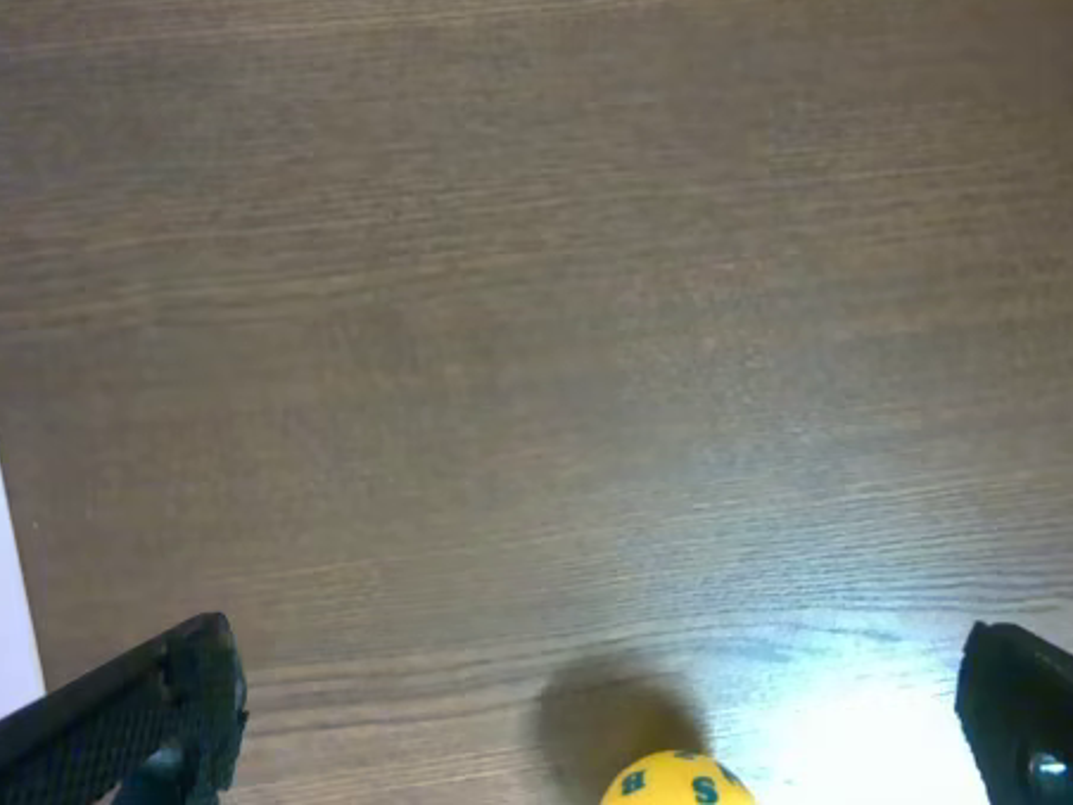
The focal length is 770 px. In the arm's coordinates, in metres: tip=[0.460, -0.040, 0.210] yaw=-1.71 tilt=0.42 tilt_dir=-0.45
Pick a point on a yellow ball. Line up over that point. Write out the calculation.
Yellow ball: pixel (677, 770)
Where the gripper would land: (540, 445)
Gap right in the picture ≈ 0.050 m
Gap up in the picture ≈ -0.119 m
Picture right, in the arm's axes = (cos(yaw), sin(yaw)) = (cos(-1.71), sin(-1.71)) = (-0.139, -0.990)
Picture up, in the arm's axes = (-sin(yaw), cos(yaw)) = (0.990, -0.139)
Move = gap right * picture right + gap up * picture up = 0.050 * (-0.139, -0.990) + (-0.119) * (0.990, -0.139) = (-0.125, -0.033) m
New position = tip + move = (0.460, -0.040) + (-0.125, -0.033) = (0.335, -0.073) m
Length of the move = sqrt((-0.125)^2 + (-0.033)^2) = 0.129 m
Lined up before moving (within 0.02 m)? 0.129 >= 0.02, so no
